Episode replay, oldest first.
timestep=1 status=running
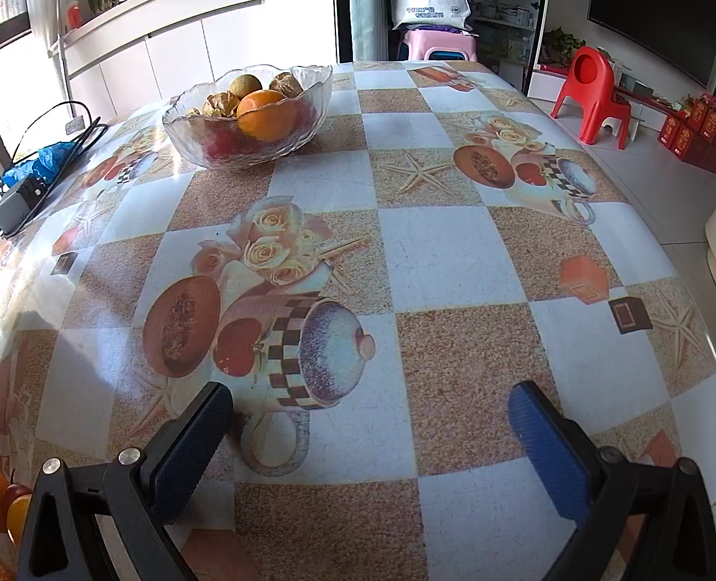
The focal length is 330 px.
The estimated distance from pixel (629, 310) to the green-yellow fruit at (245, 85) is 11.2 in.
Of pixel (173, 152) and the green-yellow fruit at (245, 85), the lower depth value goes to the green-yellow fruit at (245, 85).
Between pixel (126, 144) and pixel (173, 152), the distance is 4.3 in.
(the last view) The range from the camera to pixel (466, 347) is 4.8 in.
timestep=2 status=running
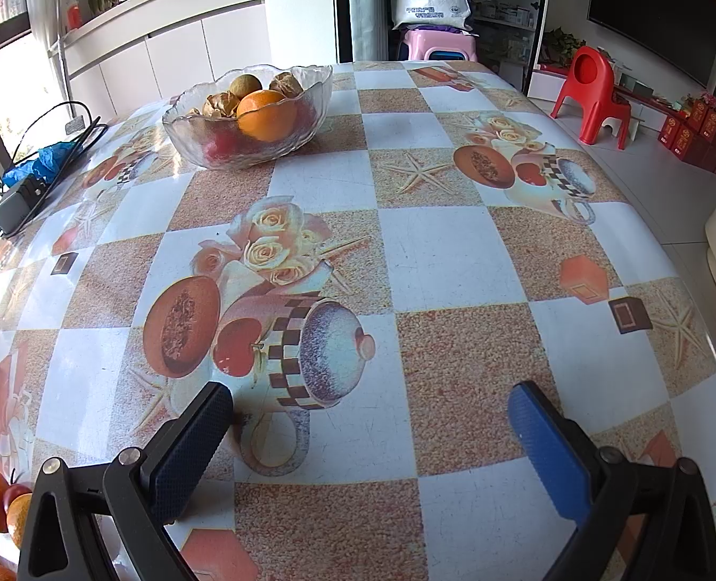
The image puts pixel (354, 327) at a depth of 5.1 in.
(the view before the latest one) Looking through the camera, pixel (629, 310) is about 4.9 in away.
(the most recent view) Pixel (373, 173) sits 7.6 in from the camera.
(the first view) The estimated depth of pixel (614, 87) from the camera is 44.0 in.
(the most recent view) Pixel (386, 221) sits 6.5 in from the camera.
